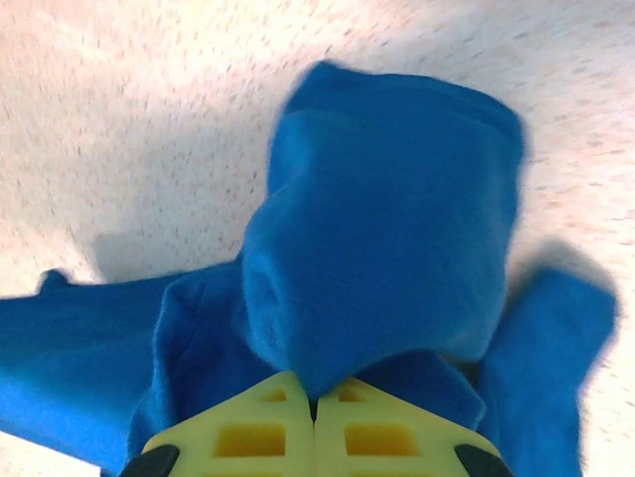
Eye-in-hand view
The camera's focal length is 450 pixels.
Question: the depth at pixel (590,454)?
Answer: 9.2 inches

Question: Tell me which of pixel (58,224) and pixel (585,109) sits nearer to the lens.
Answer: Pixel (585,109)

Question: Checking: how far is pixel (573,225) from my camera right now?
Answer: 9.5 inches

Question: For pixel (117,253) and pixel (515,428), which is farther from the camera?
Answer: Pixel (117,253)

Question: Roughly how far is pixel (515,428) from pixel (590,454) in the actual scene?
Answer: 1.6 inches

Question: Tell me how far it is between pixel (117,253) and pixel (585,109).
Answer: 14.6 inches

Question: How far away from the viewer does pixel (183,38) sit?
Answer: 14.6 inches

